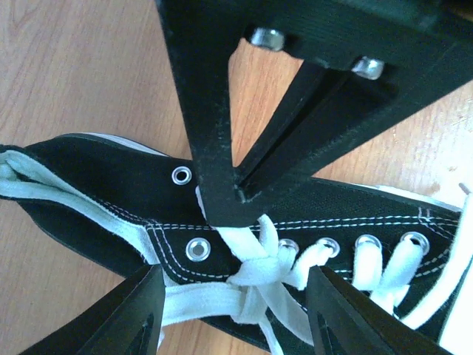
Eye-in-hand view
Question: If the shoe at (115, 200) and the metal eyelet at (197, 249) swapped places, which way would the shoe at (115, 200) have to move across the image, right or left?
Answer: Right

Question: If you cut the photo in half but wanted to keep the shoe at (115, 200), which half would you throw away, right or left?
Answer: Right

